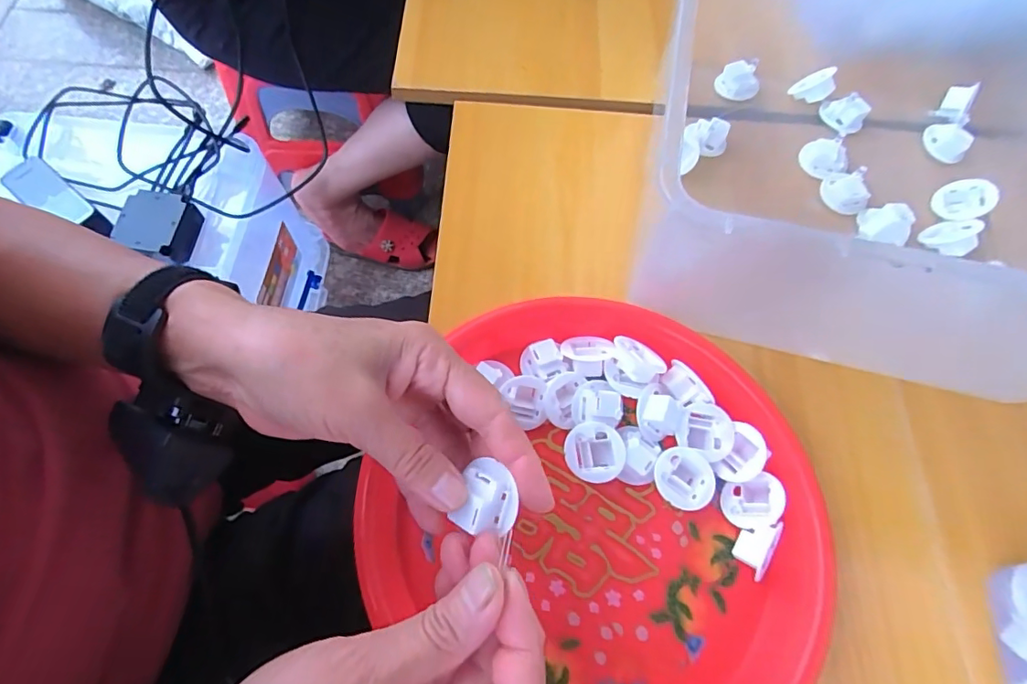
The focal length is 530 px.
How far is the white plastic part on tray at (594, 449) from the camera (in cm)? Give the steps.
Endpoints: (593, 421), (593, 483)
True size ≈ 3.5 cm
Size in the image = 483 - 421 = 62 px
Depth = focal length · true size / size in the image = 530 · 3.5 / 62 = 29.9 cm
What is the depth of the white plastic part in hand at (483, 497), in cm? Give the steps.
Endpoints: (481, 457), (481, 534)
True size ≈ 3.2 cm
Size in the image = 534 - 457 = 77 px
Depth = focal length · true size / size in the image = 530 · 3.2 / 77 = 22.0 cm
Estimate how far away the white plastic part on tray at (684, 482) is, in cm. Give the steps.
Endpoints: (684, 446), (684, 511)
True size ≈ 3.6 cm
Size in the image = 511 - 446 = 65 px
Depth = focal length · true size / size in the image = 530 · 3.6 / 65 = 29.4 cm
